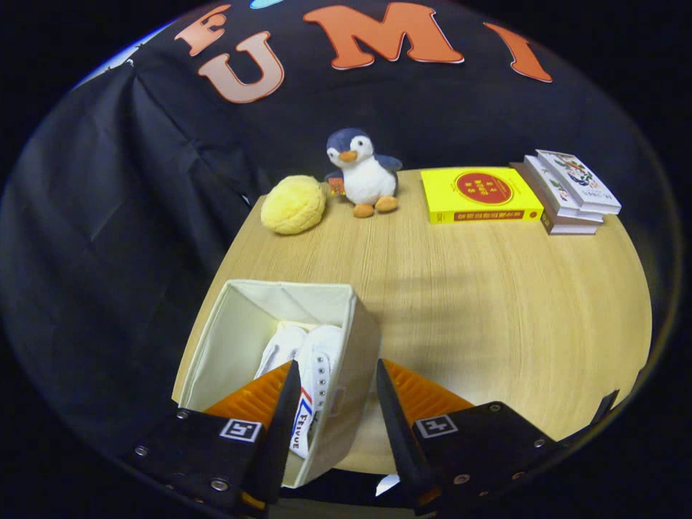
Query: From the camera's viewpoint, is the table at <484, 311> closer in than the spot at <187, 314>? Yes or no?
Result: Yes
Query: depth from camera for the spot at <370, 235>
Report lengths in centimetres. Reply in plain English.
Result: Around 51.2 cm.
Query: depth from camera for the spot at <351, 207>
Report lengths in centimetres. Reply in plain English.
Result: About 59.3 cm from the camera.
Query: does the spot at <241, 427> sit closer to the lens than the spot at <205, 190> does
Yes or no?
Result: Yes
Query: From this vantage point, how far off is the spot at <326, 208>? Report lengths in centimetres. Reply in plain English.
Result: Around 62.2 cm.
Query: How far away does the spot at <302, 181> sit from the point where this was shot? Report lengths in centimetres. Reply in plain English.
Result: It's roughly 55.9 cm from the lens.
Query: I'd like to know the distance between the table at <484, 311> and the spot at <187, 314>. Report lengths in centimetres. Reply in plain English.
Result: I'd say 107.0 cm.
